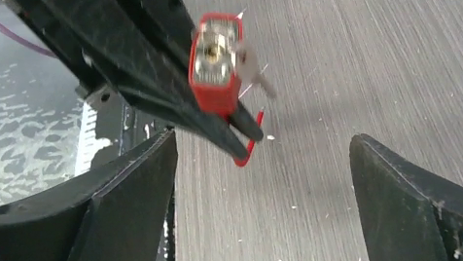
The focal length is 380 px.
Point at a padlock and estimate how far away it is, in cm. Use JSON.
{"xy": [213, 80], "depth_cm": 15.0}
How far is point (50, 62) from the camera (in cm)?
59.5
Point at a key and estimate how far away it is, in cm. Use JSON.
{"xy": [248, 68], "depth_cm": 16.5}
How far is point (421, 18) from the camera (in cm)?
42.5
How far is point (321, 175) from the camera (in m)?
0.374
